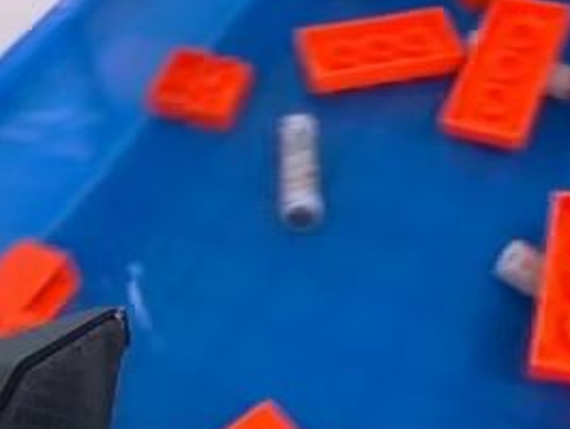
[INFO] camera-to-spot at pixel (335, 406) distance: 24 centimeters
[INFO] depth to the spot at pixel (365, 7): 37 centimeters
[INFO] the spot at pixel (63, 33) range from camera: 28 centimeters
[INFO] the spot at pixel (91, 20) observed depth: 29 centimeters
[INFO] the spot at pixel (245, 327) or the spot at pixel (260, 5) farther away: the spot at pixel (260, 5)
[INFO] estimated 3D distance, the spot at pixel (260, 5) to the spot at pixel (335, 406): 20 centimeters
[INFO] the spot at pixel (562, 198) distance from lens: 25 centimeters
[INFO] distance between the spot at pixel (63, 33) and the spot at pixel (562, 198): 17 centimeters
